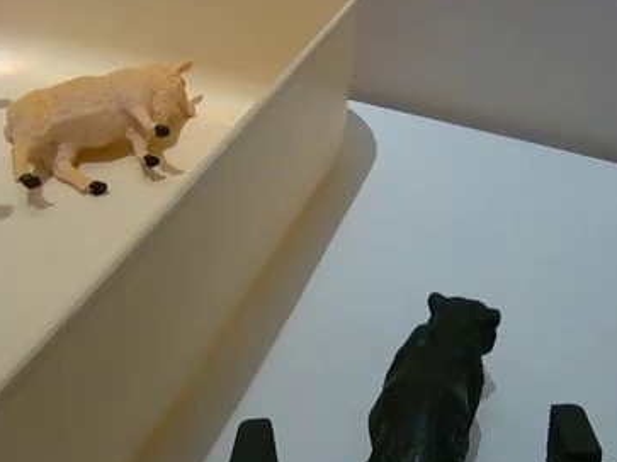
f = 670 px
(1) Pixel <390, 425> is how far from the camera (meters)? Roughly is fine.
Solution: 0.16 meters or so.
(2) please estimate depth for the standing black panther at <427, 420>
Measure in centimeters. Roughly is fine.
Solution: Its depth is about 15 centimeters.
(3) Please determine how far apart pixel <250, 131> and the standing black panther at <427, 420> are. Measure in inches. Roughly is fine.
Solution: About 4 inches apart.
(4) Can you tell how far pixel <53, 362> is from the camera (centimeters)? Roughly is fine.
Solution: Its depth is about 14 centimeters.
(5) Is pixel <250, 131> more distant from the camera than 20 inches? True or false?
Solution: False.
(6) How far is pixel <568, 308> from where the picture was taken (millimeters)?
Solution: I'd estimate 246 millimeters.
